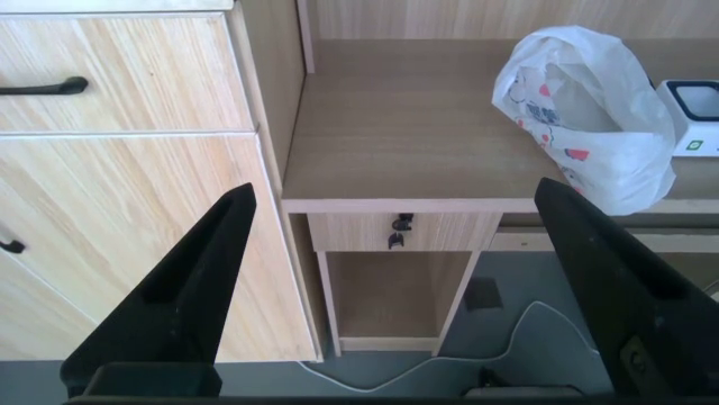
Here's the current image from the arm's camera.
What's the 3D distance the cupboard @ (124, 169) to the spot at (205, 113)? 151 mm
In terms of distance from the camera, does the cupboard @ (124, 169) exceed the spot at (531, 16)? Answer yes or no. no
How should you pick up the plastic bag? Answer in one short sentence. Pinch a gathered fold of it gently and lift slowly, since thin plastic can tear or slip.
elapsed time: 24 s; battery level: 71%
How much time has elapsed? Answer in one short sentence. 24 s have elapsed.
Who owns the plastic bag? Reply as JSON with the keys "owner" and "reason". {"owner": null, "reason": "A photo can't show who the bag belongs to."}
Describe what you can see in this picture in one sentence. Between my two dark gripper fingers is a wooden desk with a small drawer and an open compartment below, a crumpled white plastic bag on top, a pale wooden cabinet to the left and a light cable on the grey floor.
